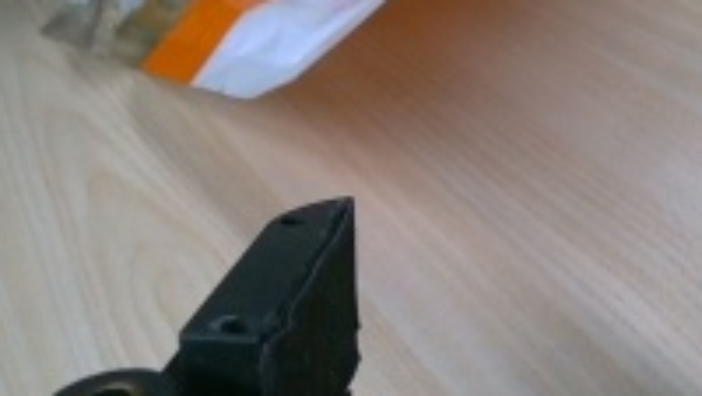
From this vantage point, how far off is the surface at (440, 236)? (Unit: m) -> About 0.171 metres
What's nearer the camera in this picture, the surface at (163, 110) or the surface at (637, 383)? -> The surface at (637, 383)
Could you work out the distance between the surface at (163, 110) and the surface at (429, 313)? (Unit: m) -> About 0.120 metres
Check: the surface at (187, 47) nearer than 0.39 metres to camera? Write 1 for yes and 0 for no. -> 1
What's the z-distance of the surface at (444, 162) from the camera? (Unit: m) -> About 0.182 metres
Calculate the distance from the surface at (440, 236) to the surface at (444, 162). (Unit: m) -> About 0.020 metres
